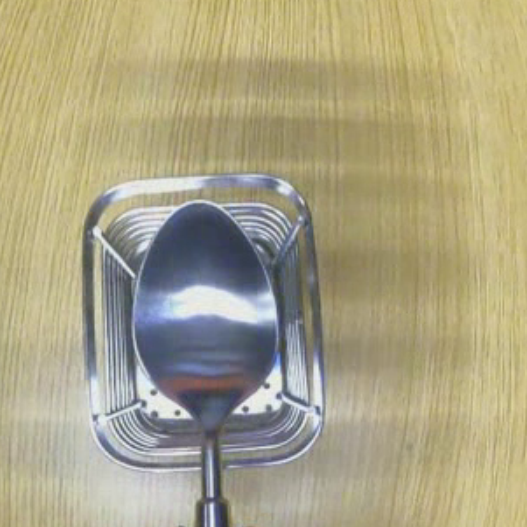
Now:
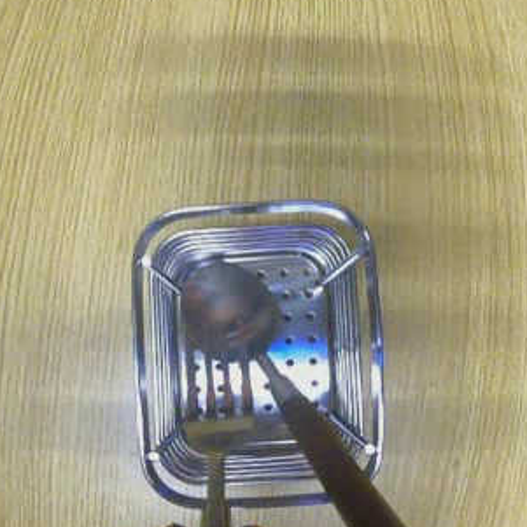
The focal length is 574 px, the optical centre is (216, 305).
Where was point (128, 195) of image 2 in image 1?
[87, 185]
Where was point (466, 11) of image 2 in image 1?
[417, 13]
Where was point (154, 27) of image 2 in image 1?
[118, 29]
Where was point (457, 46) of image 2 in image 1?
[407, 47]
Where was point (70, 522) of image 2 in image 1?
[29, 507]
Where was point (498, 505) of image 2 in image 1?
[454, 489]
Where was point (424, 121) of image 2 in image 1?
[373, 117]
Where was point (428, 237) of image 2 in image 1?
[376, 226]
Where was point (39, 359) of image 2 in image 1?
out of view
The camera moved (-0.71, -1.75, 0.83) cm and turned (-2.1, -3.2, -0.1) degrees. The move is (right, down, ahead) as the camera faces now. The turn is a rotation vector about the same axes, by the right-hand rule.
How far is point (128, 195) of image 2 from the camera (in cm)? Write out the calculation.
In image 1: (87, 185)
Lens distortion: too large to triangulate
Estimated depth ≈ 28.0 cm
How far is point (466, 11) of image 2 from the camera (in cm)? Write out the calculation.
In image 1: (417, 13)
Lens distortion: too large to triangulate
Estimated depth ≈ 27.6 cm
